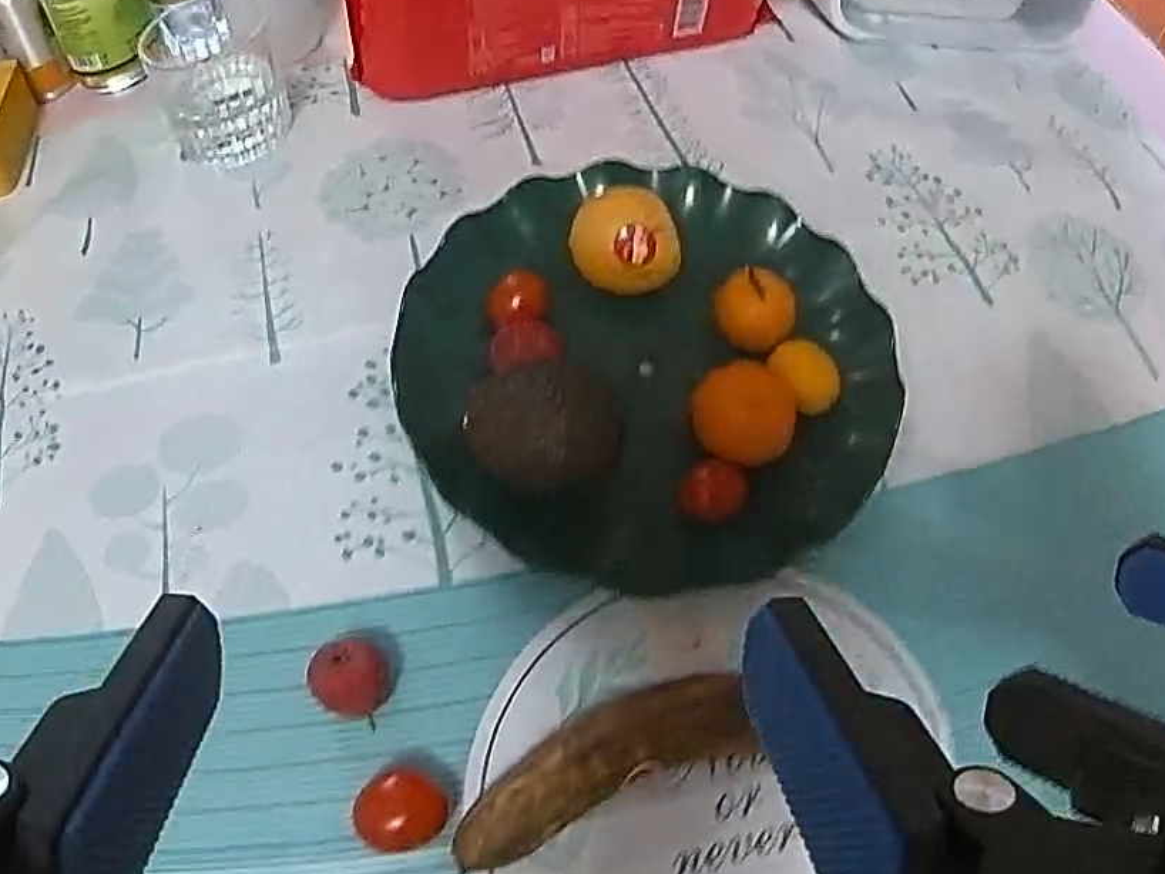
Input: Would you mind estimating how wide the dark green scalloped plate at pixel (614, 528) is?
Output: 244 millimeters.
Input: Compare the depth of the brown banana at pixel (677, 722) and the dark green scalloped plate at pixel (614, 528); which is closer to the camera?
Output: The brown banana.
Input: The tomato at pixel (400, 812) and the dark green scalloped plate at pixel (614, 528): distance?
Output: 152 millimeters.
